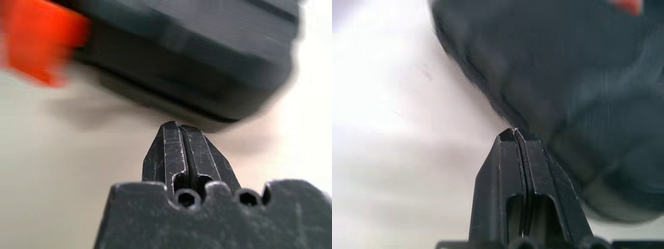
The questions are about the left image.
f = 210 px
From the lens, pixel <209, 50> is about 8.3 cm away.
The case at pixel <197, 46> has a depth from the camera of 8.3 cm.
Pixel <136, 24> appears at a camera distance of 8.1 cm.
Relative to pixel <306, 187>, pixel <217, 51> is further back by 3.3 cm.
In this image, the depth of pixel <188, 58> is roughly 8.4 cm.
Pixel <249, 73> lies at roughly 8.5 cm from the camera.
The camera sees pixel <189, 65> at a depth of 8.7 cm.
